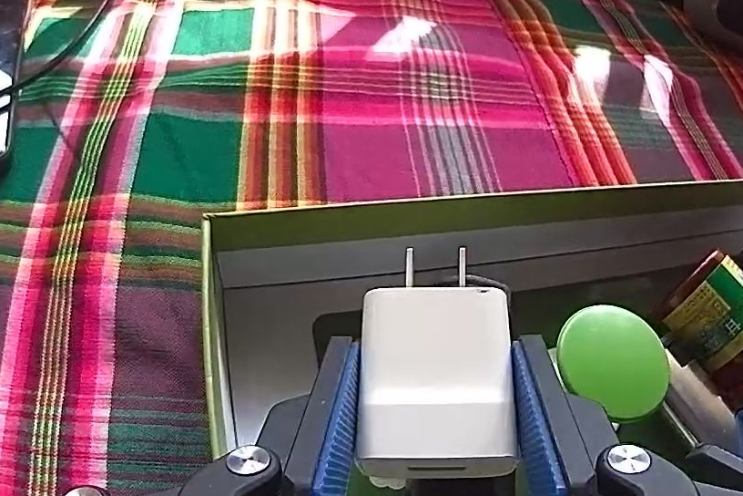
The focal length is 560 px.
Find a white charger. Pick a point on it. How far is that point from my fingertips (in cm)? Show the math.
Where the fingertips would meet: at (429, 353), depth ≈ 13.1 cm
White charger: at (434, 413), depth ≈ 10.8 cm
Forward = object depth − fingertip depth = 10.8 − 13.1 = -2.3 cm
Right of the fingertips ≈ 0.1 cm
Down from the fingertips ≈ 0.7 cm
Straight-line distance = √(forward² + right² + down²) = √((-2.3)² + 0.1² + 0.7²) = 2.4 cm
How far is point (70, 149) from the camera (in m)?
0.175
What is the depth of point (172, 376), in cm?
13.9
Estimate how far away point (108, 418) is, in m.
0.127
